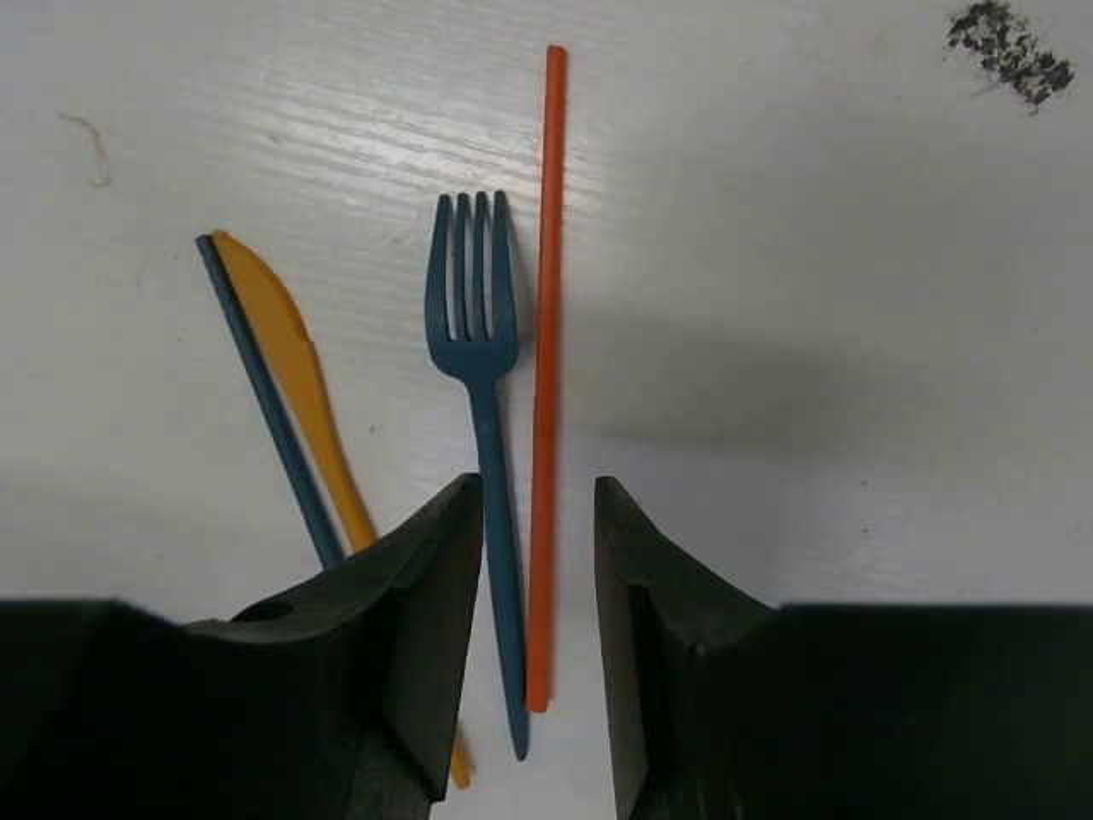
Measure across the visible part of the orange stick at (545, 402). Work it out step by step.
Real size ≈ 18.8 cm
Opposite edges: (538, 711), (555, 45)
Apparent size = √((555 - 538)² + (711 - 45)²) = 666 px
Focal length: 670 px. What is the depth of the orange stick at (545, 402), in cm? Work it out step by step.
Distance = focal length × real size / apparent size = 670 × 18.8 / 666 = 18.9 cm
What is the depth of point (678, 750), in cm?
5.2
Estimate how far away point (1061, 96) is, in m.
0.148
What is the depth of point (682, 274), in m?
0.169
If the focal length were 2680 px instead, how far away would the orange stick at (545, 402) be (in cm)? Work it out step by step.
Distance = focal length × real size / apparent size = 2680 × 18.8 / 666 = 75.7 cm
